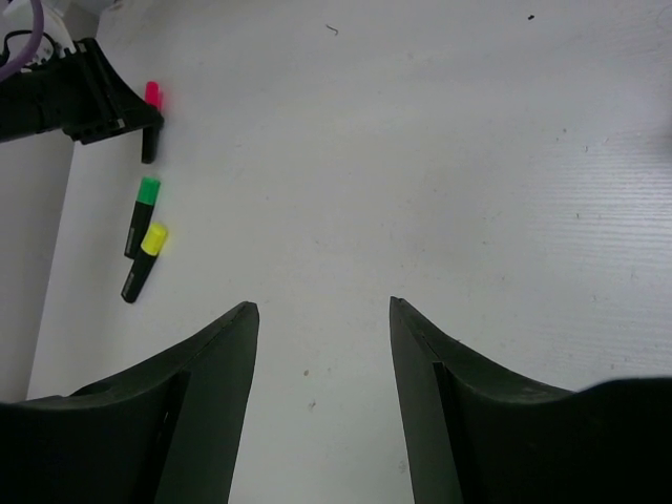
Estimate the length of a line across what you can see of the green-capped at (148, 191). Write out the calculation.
True size ~ 3.3 cm
Edge pixels: (145, 202), (152, 177)
Size in the image = sqrt((152 - 145)**2 + (202 - 177)**2) = 26 px
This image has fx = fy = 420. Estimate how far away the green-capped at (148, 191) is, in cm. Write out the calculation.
Depth = focal length * true size / size in the image = 420 * 3.3 / 26 = 53.3 cm
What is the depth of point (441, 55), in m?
0.331
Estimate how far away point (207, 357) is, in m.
0.093
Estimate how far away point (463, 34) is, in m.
0.324
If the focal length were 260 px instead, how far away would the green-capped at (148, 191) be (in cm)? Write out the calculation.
Depth = focal length * true size / size in the image = 260 * 3.3 / 26 = 33.0 cm
